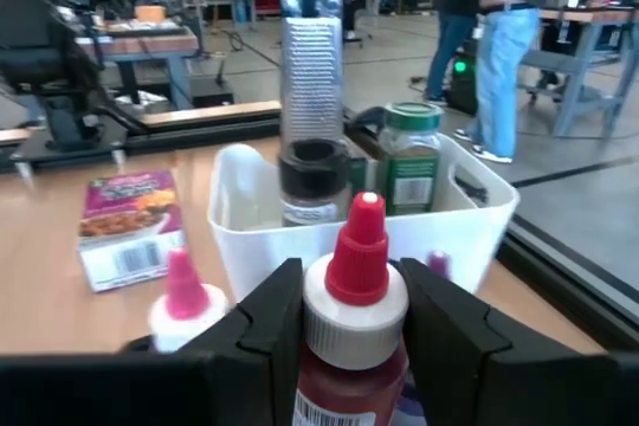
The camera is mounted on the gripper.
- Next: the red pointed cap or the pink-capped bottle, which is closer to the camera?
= red pointed cap
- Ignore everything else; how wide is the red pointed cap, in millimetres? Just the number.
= 11
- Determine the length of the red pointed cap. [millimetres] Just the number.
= 25
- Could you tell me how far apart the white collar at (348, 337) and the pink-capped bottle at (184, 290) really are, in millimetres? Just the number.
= 69
